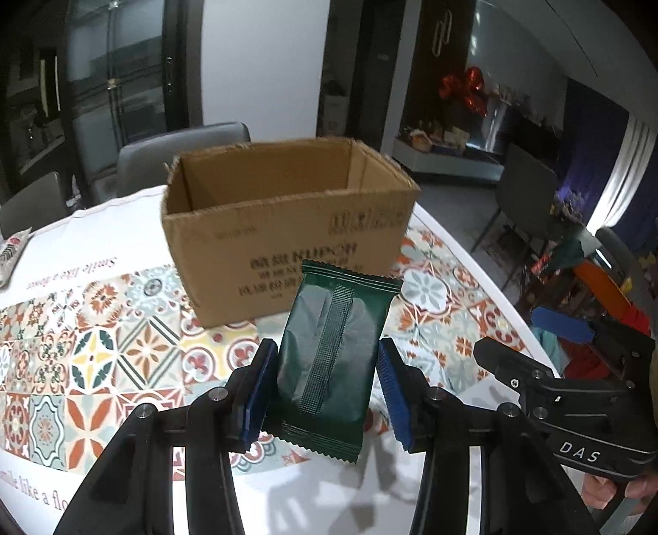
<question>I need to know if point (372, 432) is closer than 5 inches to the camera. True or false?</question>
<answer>false</answer>
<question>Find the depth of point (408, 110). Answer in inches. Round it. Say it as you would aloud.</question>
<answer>eighty-two inches</answer>
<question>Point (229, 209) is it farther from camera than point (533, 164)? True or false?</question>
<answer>false</answer>
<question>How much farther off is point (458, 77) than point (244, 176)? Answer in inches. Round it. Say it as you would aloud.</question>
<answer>fifty-nine inches</answer>
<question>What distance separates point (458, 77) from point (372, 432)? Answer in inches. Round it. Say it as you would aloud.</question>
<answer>one hundred thirteen inches</answer>
